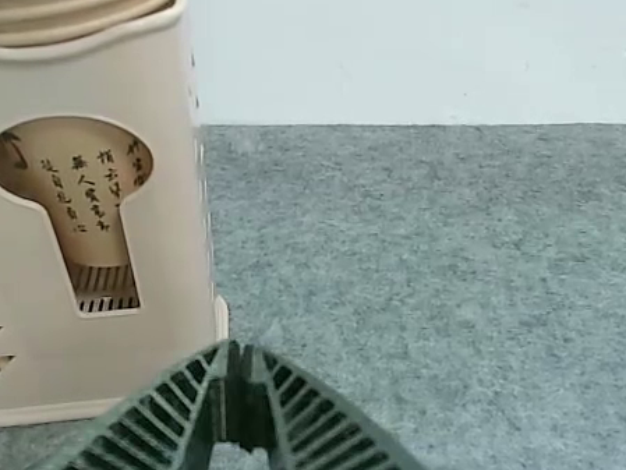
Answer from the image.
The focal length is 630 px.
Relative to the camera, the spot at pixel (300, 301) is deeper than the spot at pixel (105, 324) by 8 centimeters.
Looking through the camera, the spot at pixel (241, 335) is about 29 centimeters away.
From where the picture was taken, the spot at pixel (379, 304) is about 31 centimeters away.
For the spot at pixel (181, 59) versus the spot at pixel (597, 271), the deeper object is the spot at pixel (597, 271).
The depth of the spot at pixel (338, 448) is 10 centimeters.
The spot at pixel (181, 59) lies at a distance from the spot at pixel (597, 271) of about 25 centimeters.
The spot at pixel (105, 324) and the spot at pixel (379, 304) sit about 14 centimeters from each other.
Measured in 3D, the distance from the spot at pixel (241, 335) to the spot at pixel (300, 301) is 4 centimeters.
